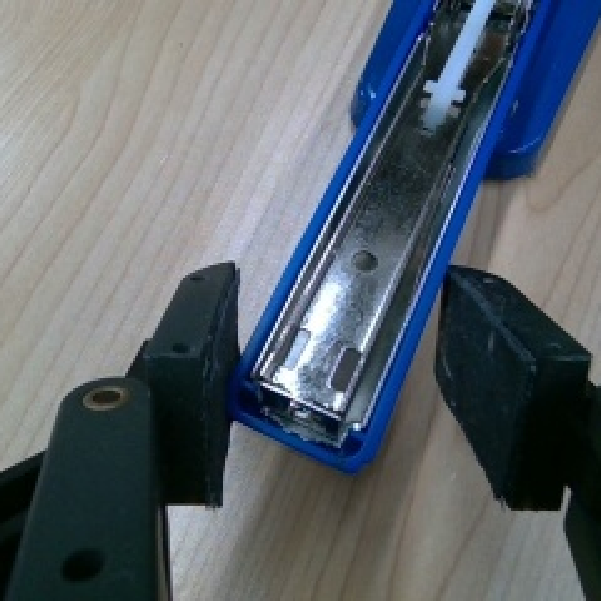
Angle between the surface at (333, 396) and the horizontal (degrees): 6°
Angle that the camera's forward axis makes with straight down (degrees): 19°
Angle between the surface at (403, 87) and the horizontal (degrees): 18°
